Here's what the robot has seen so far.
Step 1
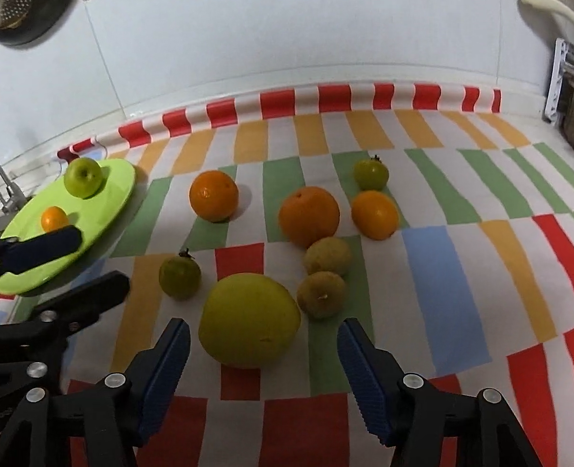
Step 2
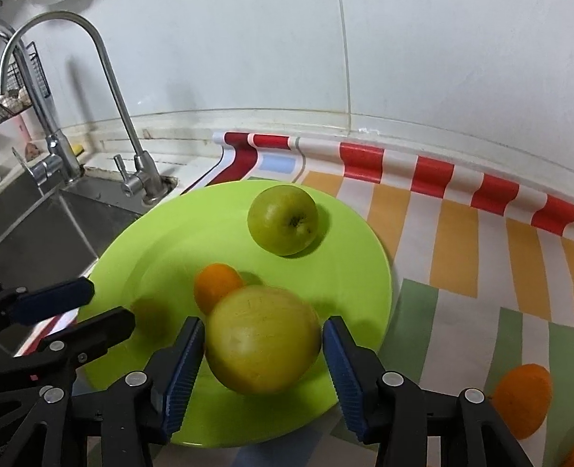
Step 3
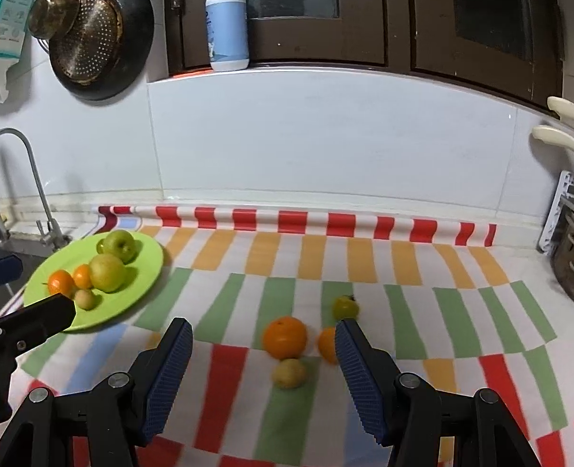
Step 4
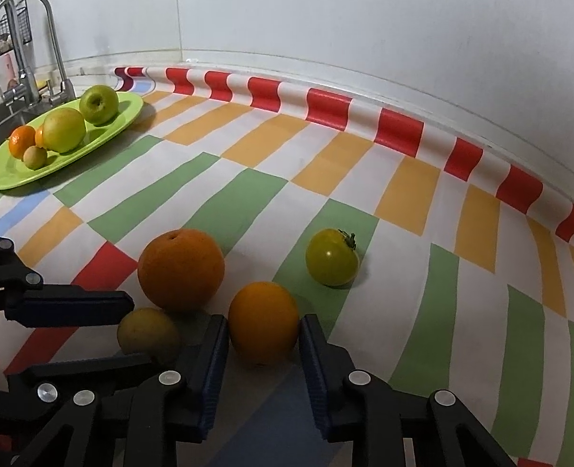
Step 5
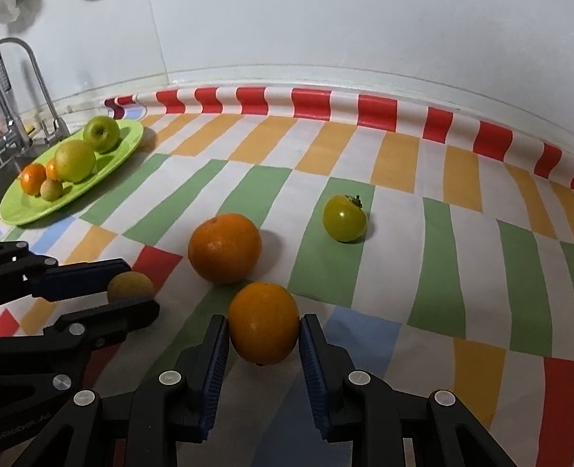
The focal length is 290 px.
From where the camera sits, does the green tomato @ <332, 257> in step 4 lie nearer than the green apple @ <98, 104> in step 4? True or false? true
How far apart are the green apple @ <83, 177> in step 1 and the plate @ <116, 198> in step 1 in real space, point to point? About 65 mm.
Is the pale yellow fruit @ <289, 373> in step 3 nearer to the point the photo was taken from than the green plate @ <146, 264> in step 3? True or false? true
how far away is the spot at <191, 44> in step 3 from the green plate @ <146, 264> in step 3 That's roughly 370 mm.
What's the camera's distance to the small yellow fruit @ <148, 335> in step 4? That's 103 mm.
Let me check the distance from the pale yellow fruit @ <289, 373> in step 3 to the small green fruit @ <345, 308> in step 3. Close to 97 mm.
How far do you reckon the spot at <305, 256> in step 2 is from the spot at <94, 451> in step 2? Straight line: 197 mm.
